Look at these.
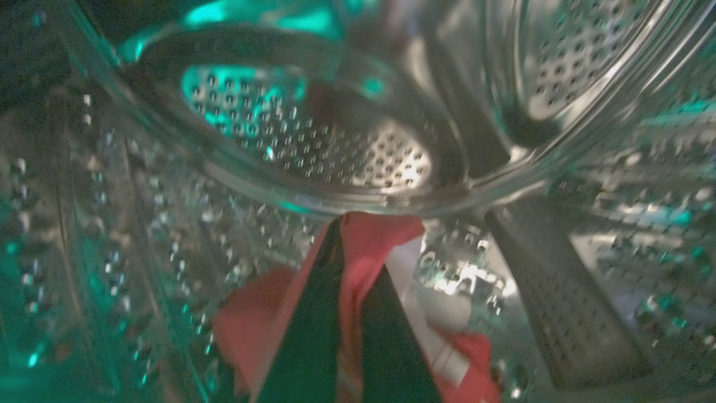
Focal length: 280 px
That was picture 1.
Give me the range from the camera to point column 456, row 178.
About 12.6 inches from the camera.

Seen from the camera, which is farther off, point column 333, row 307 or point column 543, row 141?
Point column 543, row 141 is further away.

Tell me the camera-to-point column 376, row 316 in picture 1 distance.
Close to 2.9 inches.

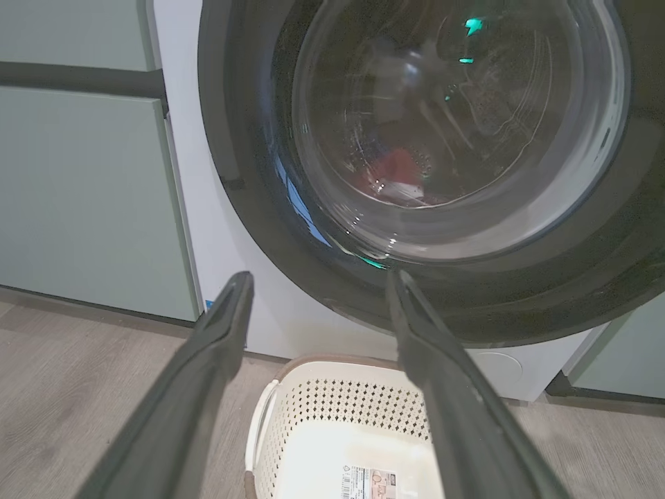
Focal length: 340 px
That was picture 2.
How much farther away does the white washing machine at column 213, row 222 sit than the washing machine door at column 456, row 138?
Around 3.6 inches, I think.

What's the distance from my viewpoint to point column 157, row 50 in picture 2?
14.0 inches from the camera.

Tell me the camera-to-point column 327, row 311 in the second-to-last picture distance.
Close to 2.8 inches.

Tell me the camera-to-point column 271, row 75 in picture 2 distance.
13.5 inches from the camera.

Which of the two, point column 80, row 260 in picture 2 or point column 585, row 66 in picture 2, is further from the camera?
Point column 80, row 260 in picture 2.

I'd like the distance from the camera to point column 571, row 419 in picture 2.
The depth is 24.2 inches.

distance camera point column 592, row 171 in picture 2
About 13.4 inches.

